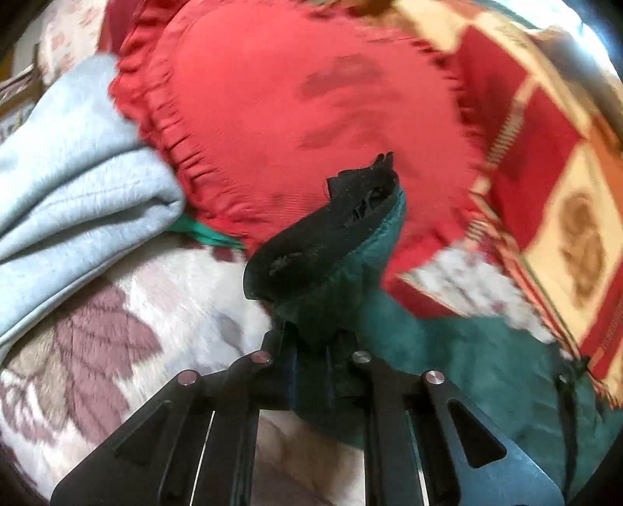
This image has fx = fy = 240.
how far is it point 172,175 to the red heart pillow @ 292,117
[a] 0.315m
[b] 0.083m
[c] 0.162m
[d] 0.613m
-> b
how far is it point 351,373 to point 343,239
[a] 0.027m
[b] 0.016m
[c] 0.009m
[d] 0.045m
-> d
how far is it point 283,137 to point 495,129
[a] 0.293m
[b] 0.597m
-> a
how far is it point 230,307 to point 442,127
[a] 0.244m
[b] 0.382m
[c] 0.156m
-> a
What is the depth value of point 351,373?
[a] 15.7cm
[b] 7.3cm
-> b
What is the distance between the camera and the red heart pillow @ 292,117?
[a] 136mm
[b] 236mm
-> a
